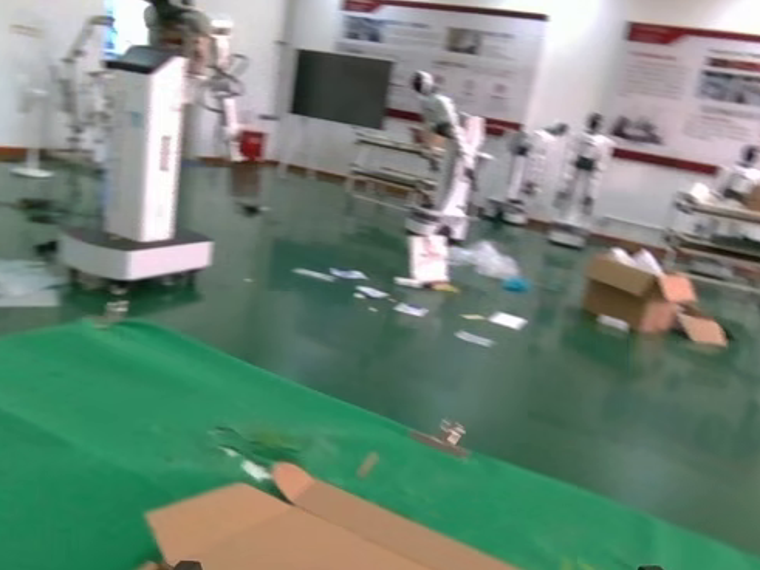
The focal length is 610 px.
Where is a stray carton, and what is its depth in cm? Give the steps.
Position in the image: (629, 293)
Endpoints: (588, 283), (677, 308)
Size in the image = √((677 − 588)² + (308 − 283)²) = 92 px
Physical size ≈ 57.4 cm
Distance = focal length × physical size ÷ size in the image = 610 × 57.4 ÷ 92 = 380.6 cm
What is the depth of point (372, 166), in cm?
658.6
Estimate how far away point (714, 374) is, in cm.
343.5
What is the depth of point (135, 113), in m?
2.806
